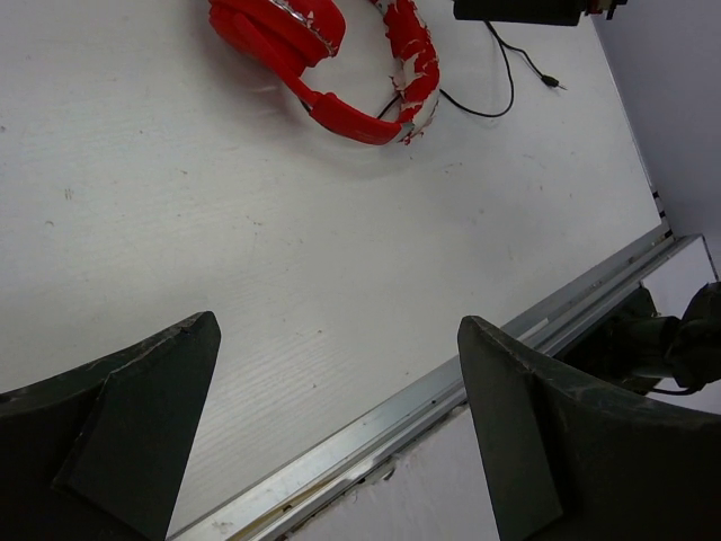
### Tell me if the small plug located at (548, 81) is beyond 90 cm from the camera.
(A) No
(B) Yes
A

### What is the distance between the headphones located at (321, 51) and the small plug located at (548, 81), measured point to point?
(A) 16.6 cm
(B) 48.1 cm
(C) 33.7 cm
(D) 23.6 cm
C

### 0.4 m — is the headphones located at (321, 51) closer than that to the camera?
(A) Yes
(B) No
A

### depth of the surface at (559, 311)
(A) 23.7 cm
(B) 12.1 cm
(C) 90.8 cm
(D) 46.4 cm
D

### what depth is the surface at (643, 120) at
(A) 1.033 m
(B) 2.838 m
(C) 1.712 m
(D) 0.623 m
D

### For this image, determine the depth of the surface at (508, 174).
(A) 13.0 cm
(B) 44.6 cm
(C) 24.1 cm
B

